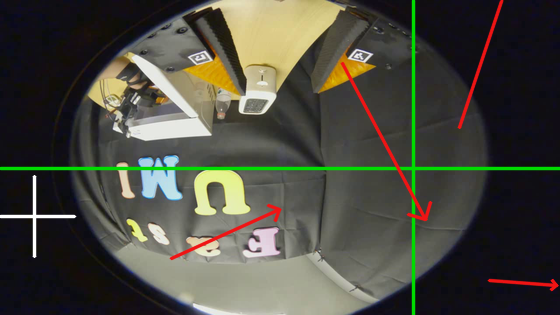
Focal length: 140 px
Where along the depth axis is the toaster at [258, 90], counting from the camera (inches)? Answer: The toaster at [258, 90] sits about 17.6 inches away.
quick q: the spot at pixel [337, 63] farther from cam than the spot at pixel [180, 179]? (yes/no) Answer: No.
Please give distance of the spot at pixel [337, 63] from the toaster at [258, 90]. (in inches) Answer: Straight line: 16.6 inches.
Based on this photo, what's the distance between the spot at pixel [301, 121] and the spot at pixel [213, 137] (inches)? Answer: Approximately 21.8 inches.
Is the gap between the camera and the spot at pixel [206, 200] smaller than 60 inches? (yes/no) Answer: Yes.
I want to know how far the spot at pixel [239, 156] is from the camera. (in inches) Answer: 30.5 inches from the camera.
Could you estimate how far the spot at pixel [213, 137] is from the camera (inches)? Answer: 29.5 inches.
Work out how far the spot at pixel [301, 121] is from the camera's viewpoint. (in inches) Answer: Looks like 33.8 inches.
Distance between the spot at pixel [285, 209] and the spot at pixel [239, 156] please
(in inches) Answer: I'd say 19.4 inches.
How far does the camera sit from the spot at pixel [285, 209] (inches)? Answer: 33.6 inches.
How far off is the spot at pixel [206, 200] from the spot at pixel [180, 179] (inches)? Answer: Around 9.0 inches.
